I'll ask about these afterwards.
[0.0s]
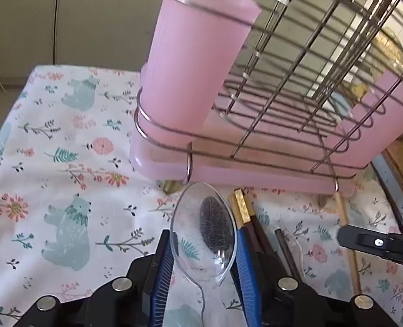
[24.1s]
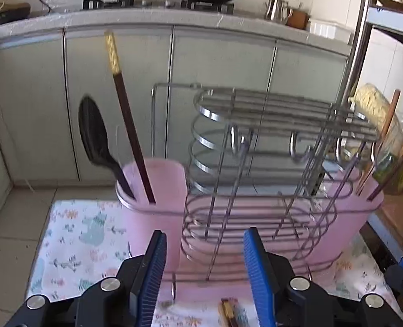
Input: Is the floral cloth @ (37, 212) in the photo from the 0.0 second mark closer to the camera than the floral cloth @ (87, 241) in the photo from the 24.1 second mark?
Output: Yes
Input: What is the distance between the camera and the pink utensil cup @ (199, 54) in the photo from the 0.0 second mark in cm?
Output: 14.6cm
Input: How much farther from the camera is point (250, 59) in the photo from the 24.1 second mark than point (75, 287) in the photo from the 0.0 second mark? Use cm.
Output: 76.1cm
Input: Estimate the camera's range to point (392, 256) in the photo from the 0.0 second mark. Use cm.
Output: 14.0cm
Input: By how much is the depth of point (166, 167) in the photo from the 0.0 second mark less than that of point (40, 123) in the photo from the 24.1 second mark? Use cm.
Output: 67.8cm
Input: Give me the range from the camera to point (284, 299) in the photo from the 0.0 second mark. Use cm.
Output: 7.1cm
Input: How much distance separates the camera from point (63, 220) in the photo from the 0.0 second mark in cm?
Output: 17.9cm
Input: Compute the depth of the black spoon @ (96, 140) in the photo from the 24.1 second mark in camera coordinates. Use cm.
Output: 16.6cm
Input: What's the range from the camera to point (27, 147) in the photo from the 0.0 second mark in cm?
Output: 20.0cm
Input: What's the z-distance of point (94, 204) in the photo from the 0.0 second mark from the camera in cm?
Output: 19.8cm
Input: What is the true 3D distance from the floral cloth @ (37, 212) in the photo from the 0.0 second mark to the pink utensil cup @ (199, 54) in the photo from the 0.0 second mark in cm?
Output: 17.1cm
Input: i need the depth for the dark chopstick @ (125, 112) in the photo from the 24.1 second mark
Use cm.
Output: 20.6cm
